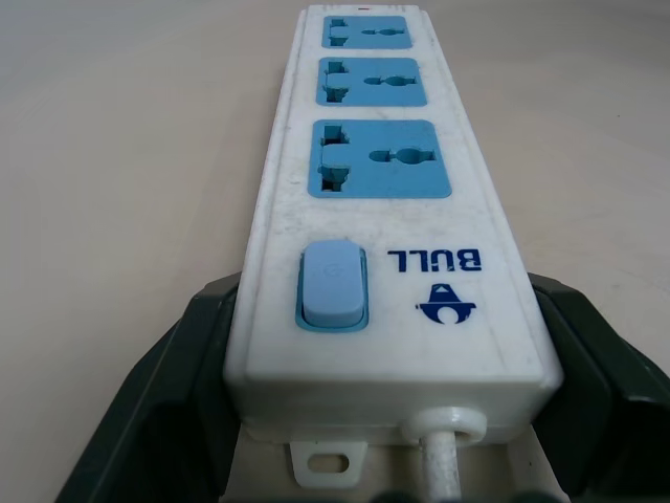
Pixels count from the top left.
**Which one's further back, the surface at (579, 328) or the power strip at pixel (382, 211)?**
the power strip at pixel (382, 211)

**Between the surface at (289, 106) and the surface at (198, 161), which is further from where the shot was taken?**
the surface at (198, 161)

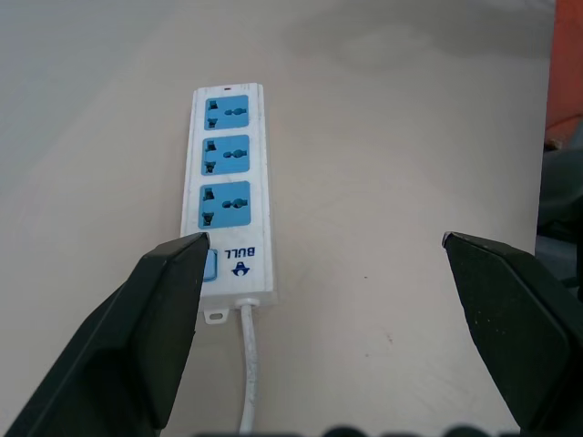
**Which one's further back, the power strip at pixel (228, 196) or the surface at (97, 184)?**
the surface at (97, 184)

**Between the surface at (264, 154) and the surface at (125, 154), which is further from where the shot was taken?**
the surface at (125, 154)

